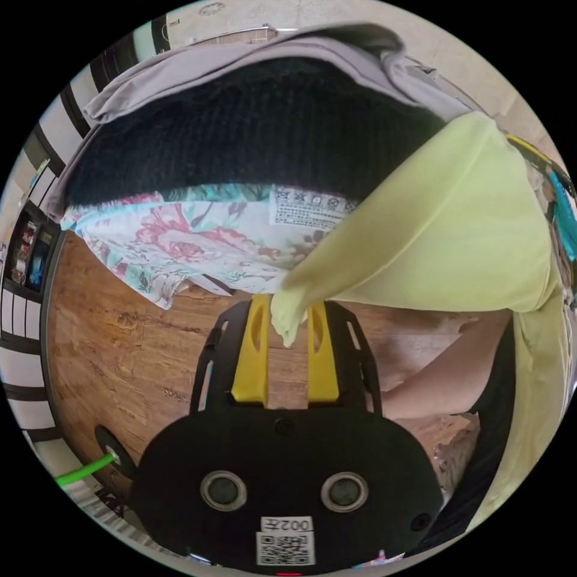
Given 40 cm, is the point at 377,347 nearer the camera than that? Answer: No
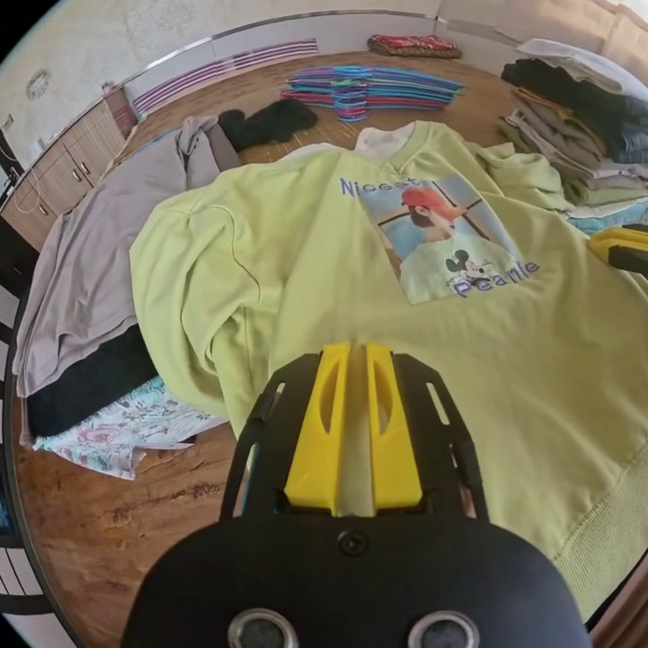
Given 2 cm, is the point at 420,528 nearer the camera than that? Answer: No
